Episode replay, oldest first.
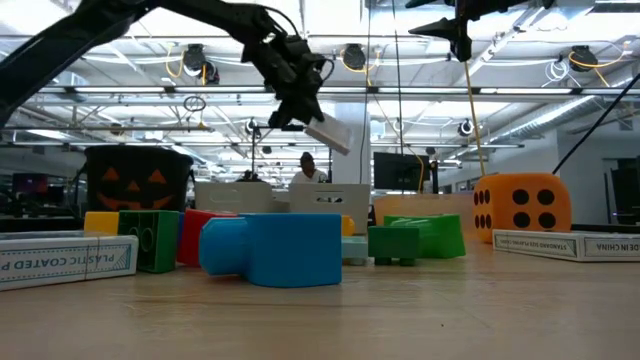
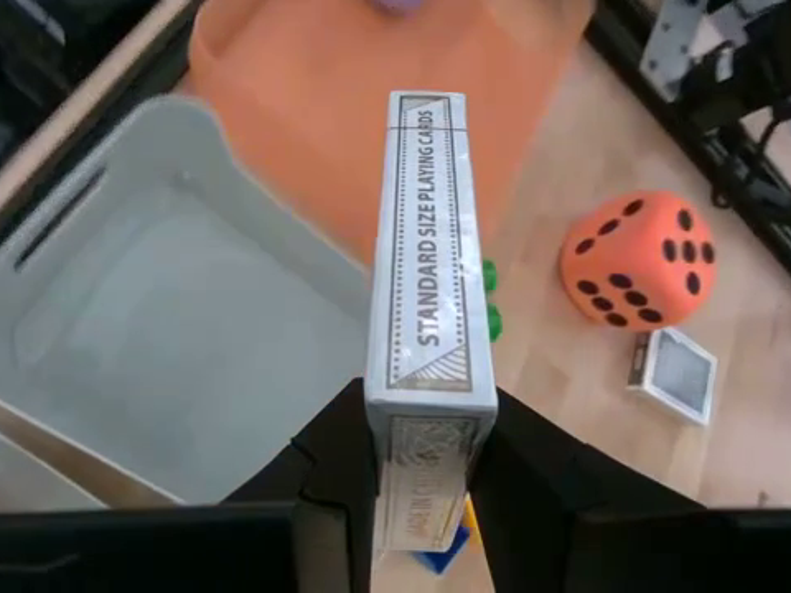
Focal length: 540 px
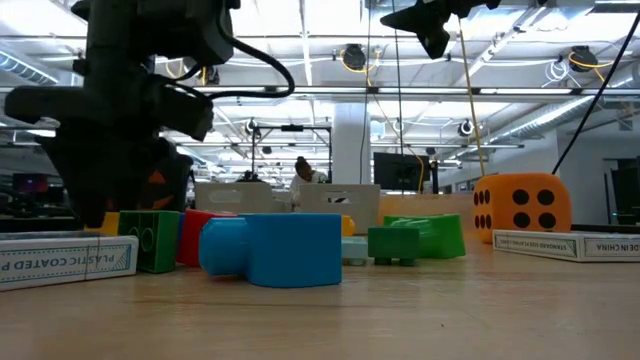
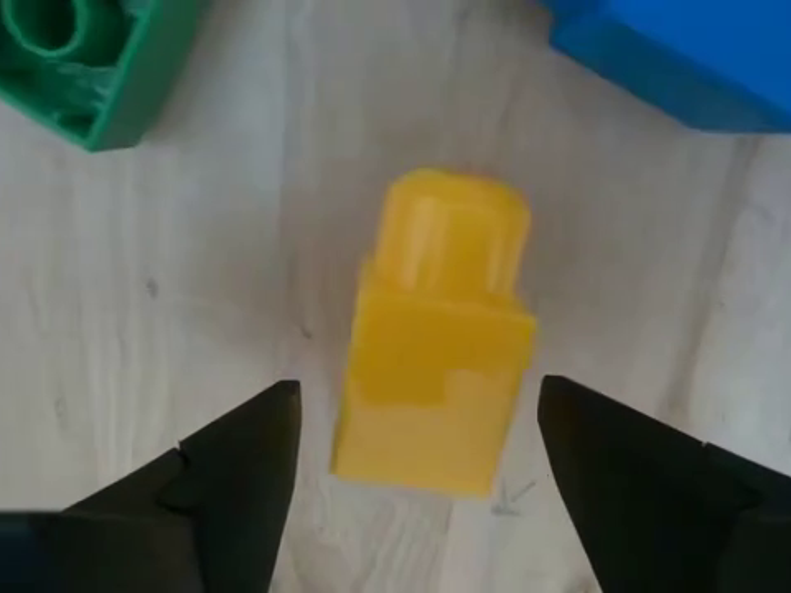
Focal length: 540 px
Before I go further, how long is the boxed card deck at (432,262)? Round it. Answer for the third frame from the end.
10 cm

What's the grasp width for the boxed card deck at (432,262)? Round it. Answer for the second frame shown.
2 cm

